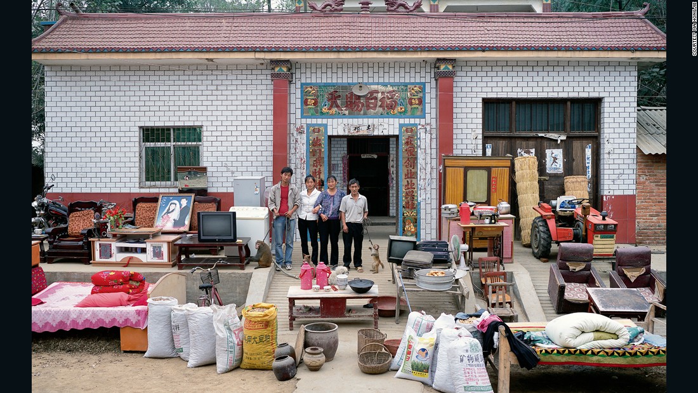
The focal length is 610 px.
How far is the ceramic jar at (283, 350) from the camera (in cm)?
759.0
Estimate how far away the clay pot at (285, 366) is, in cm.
728.1
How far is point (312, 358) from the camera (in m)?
7.523
